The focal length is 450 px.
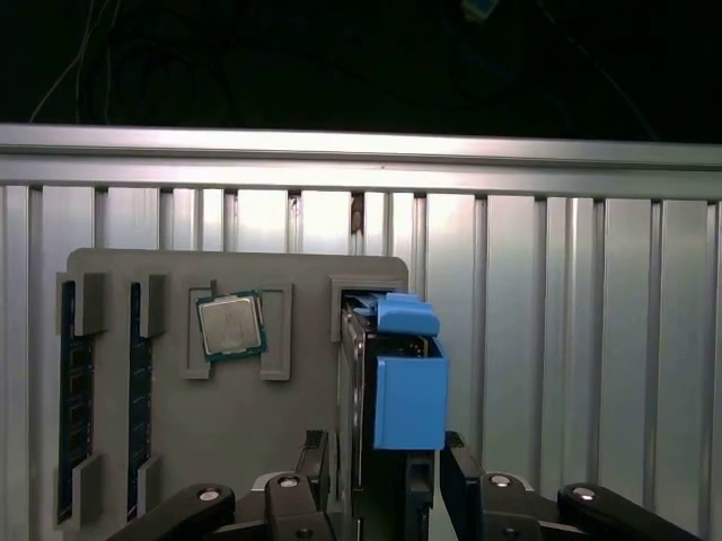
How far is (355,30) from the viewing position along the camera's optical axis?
3.368 ft

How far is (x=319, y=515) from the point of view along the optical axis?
90 mm

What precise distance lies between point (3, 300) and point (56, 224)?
0.06m

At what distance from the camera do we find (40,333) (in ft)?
0.90

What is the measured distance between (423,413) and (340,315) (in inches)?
5.59

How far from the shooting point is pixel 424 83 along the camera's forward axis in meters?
1.03

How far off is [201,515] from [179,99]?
108.5 centimetres

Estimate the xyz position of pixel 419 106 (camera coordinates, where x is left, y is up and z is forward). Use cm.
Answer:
(-13.4, 39.4, 103.1)

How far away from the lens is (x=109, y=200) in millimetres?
274

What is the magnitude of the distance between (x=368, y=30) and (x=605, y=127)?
608 mm

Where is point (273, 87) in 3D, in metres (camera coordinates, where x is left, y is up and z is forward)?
(0.200, 0.432, 1.014)

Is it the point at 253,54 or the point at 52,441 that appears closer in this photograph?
the point at 52,441

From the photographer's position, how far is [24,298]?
27.3 cm

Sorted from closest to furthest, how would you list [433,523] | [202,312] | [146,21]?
[202,312] < [433,523] < [146,21]

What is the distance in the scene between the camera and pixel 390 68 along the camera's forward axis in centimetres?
102.9

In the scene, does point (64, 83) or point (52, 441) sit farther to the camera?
point (64, 83)

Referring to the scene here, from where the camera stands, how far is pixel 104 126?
272 millimetres

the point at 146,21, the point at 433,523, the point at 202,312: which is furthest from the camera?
the point at 146,21

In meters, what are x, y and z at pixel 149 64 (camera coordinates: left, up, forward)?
(0.480, 0.480, 1.002)

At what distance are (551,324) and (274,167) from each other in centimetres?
20.4

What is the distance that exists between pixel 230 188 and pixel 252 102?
824 mm

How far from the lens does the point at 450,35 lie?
40.96 inches

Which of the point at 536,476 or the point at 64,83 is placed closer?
the point at 536,476
